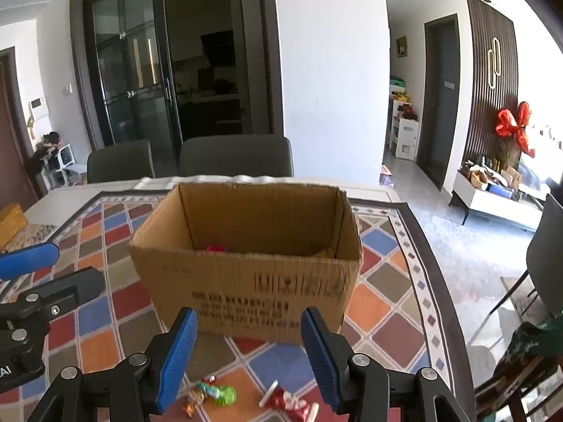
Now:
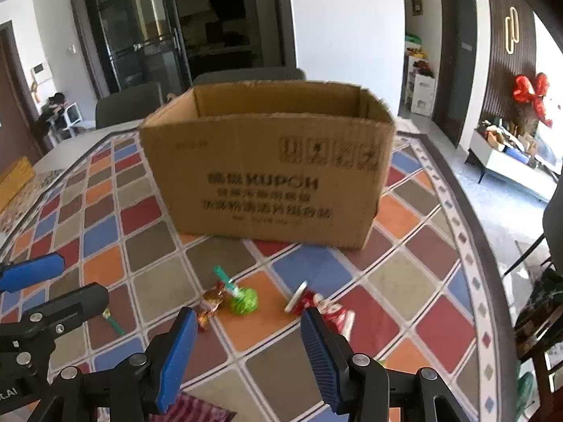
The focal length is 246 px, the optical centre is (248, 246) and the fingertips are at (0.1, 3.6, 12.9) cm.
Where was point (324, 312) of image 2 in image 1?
[292, 408]
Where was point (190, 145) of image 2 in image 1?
[175, 269]
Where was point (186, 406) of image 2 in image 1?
out of view
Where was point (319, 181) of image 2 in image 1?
[289, 305]
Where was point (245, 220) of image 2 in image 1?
[225, 325]
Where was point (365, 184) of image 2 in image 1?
[330, 306]
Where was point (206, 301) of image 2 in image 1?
[192, 395]
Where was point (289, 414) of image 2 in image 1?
out of view
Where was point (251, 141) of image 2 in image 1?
[229, 275]
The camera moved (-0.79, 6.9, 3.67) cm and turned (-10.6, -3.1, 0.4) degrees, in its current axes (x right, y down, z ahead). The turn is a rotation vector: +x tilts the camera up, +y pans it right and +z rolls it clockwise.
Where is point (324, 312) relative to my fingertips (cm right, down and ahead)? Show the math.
In image 1: (292, 408)
Lens distortion: too large to triangulate
Depth by eye ~ 19.9 cm
Right of the camera ~ 6.5 cm
Down from the camera ~ 5.7 cm
Offset = (right, down, depth) - fingertips = (6.5, 5.7, 19.9) - (0.1, 3.6, 12.9) = (6.4, 2.1, 7.0) cm
Is that point where the fingertips would close? no
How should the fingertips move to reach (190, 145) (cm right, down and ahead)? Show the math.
In image 1: (175, 269)
Lens distortion: too large to triangulate
Depth by eye ~ 20.0 cm
Right of the camera ~ -5.1 cm
Down from the camera ~ -8.9 cm
Offset = (right, down, depth) - fingertips = (-5.1, -8.9, 20.0) - (0.1, 3.6, 12.9) = (-5.2, -12.5, 7.1) cm
Is that point where the fingertips would close? no
